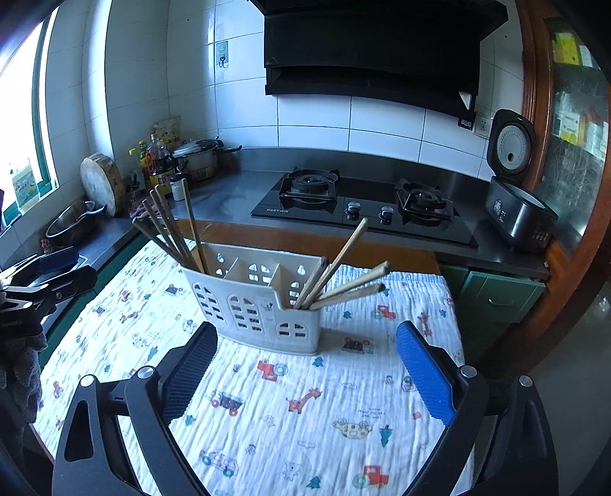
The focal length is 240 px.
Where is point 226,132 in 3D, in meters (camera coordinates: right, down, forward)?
(-0.393, -0.643, 1.013)

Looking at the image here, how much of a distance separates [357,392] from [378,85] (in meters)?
1.000

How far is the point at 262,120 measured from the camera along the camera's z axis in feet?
3.120

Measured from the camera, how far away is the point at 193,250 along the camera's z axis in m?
0.314

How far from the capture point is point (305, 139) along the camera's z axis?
97.6 centimetres

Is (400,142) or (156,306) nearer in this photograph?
(156,306)

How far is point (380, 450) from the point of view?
8.39 inches

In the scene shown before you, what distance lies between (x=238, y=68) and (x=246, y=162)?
0.498 m

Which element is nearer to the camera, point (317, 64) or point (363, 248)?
point (363, 248)

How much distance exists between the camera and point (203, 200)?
0.826 metres

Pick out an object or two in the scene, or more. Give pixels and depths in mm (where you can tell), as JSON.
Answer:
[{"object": "gas hob", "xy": [363, 206], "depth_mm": 779}, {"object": "printed cloth", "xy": [306, 420], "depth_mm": 253}, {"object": "white three-compartment utensil holder", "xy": [260, 301], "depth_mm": 272}, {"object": "open rice cooker", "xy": [516, 202]}]

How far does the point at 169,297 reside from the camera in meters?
0.424

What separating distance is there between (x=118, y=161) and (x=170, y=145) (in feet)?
1.056

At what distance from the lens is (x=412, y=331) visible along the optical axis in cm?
9.8

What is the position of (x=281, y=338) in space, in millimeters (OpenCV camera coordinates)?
(-33, 112, 319)

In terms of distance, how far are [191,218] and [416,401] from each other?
41.4 cm

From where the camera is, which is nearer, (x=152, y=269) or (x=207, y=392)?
(x=207, y=392)

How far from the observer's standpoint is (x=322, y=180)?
0.852 meters
